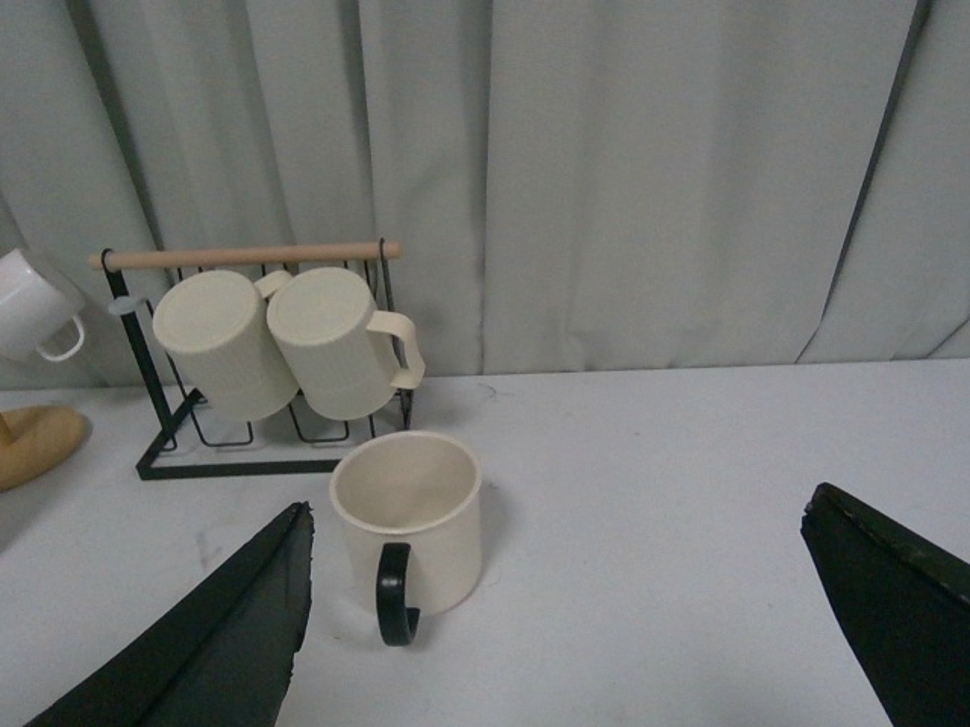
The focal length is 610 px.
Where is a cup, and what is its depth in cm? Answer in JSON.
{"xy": [405, 488], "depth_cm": 43.6}
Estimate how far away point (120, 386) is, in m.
0.642
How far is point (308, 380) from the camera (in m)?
0.443
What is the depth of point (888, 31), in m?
0.443
